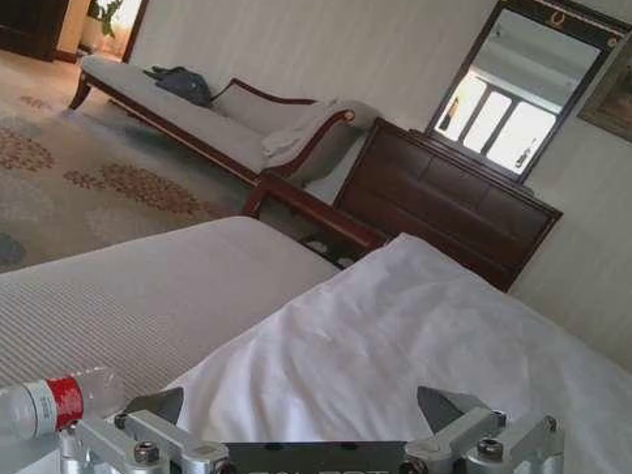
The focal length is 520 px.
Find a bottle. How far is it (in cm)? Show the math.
Location: (34, 409)
Opposite edges: (18, 385), (34, 436)
Apparent size = sqrt((34 - 18)**2 + (436 - 385)**2) = 53 px
True size ~ 6.0 cm
Distance from the camera = focal length * true size / apparent size = 520 * 6.0 / 53 = 58.9 cm
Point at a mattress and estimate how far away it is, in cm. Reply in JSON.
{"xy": [145, 306], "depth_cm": 96.9}
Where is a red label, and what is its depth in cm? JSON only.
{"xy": [67, 393], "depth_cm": 60.6}
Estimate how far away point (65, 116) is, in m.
3.291
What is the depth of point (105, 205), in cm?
240.4
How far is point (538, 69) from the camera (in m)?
3.074
